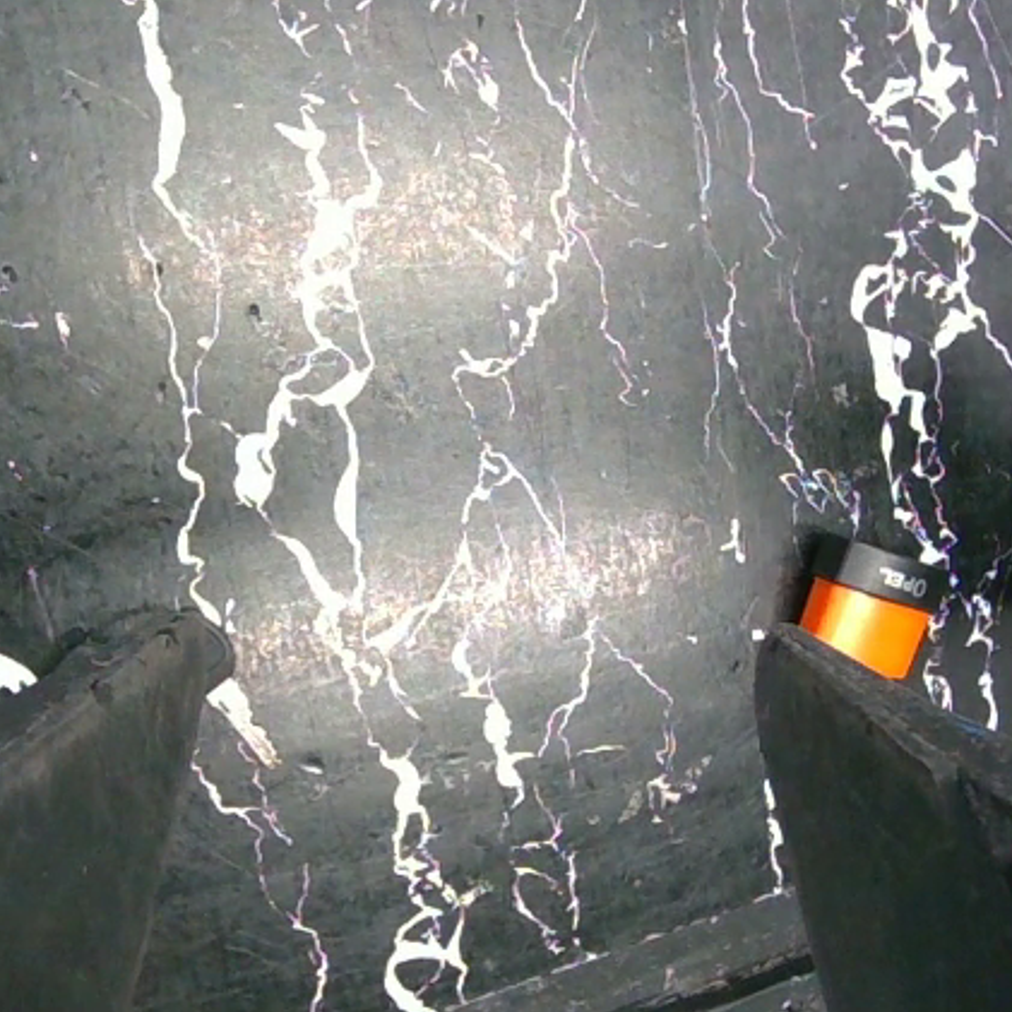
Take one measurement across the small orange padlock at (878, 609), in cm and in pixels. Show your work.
Physical size ≈ 4.4 cm
Edges: (812, 581), (927, 631)
Size in the image = √((927 − 812)² + (631 − 581)²) = 125 px
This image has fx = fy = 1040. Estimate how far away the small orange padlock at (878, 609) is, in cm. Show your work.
Depth = focal length × physical size / size in the image = 1040 × 4.4 / 125 = 36.6 cm
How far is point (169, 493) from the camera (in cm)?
29.1
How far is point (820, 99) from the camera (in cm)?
34.3
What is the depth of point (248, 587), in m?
0.30
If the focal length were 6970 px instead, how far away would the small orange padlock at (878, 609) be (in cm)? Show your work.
Depth = focal length × physical size / size in the image = 6970 × 4.4 / 125 = 245.3 cm
